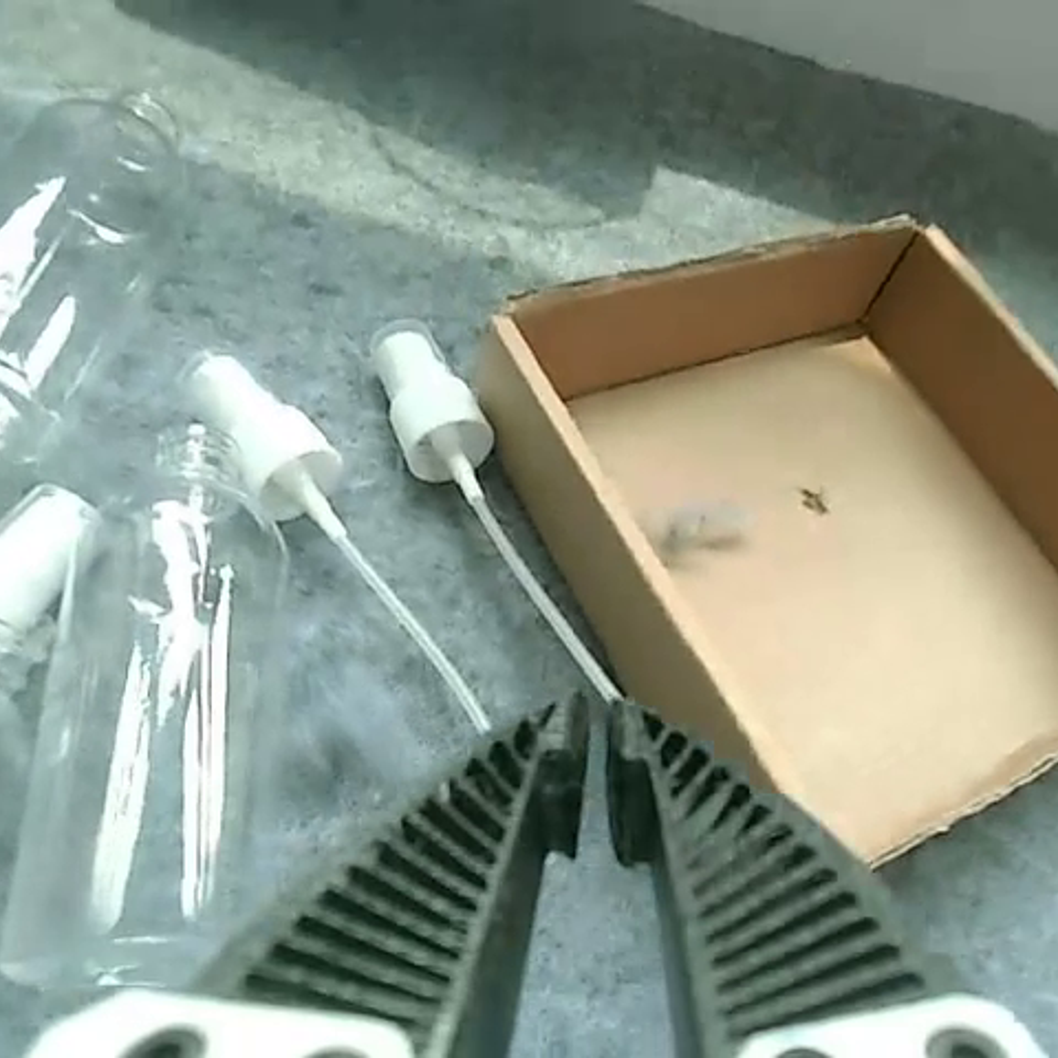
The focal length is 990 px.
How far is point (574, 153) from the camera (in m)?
0.347
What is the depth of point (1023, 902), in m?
0.241
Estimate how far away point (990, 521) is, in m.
0.302
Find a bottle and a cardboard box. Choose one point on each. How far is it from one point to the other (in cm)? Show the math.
Bottle: at (155, 737), depth ≈ 20.6 cm
Cardboard box: at (964, 585), depth ≈ 28.6 cm
Gap across the image ≈ 19.3 cm
Depth gap = 28.6 − 20.6 = 8.0 cm
Straight-line distance = √(gap across the image² + depth gap²) = √(19.3² + 8.0²) = 20.9 cm
